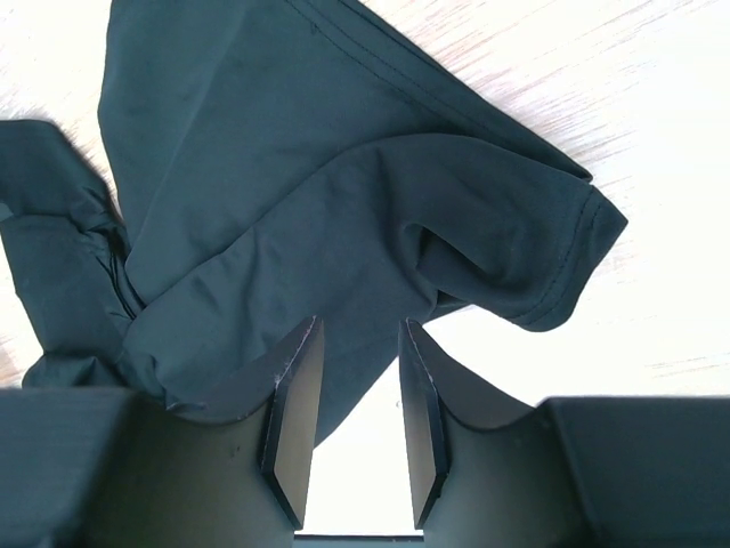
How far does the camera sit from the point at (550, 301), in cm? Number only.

18.1

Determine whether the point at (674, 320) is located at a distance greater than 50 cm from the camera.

No

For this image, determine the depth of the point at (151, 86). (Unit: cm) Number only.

28.2

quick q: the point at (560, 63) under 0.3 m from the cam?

Yes

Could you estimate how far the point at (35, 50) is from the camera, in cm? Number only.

31.8

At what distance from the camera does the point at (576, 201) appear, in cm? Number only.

18.0

